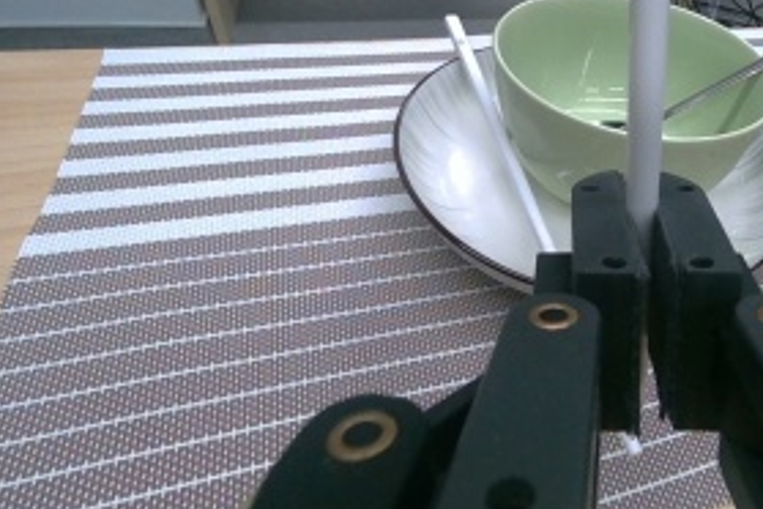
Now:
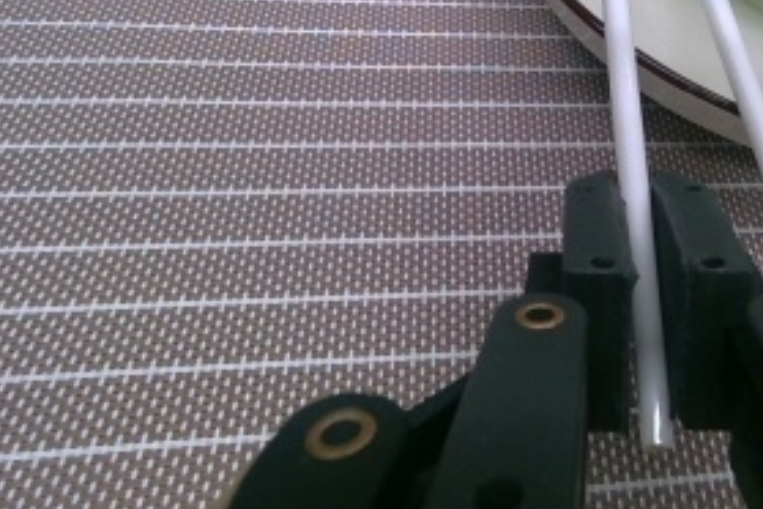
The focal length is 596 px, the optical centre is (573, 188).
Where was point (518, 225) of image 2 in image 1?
[425, 382]
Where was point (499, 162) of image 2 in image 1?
[408, 342]
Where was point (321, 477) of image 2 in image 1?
on the gripper
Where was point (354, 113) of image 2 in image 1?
[306, 325]
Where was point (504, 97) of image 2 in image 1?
[406, 297]
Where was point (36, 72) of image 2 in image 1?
[76, 335]
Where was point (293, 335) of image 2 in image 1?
hidden
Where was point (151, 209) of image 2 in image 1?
[177, 416]
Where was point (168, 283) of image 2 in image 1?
[198, 463]
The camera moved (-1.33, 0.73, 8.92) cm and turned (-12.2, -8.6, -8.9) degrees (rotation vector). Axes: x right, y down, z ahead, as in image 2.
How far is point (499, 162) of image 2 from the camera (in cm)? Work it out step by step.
In image 1: (408, 342)
Lens distortion: small
Without the rotation = (408, 342) rotated by (12.2, 8.6, 8.9) degrees = (493, 191)
Disparity in y = 191 − 162 = 29 px
Pixels from centre = 191 − 188 = 3 px
Depth = (focal length × move down − pixels from centre × move ahead) ÷ disparity = (596 × 0.73 − 3 × 8.92) ÷ 29 = (435.08 − 26.76) ÷ 29 = 408.32 ÷ 29 = 14.1 cm
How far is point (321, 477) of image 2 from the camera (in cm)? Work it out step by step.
In image 1: it moves with the camera, so can't triangulate
Depth ≈ 5.2 cm
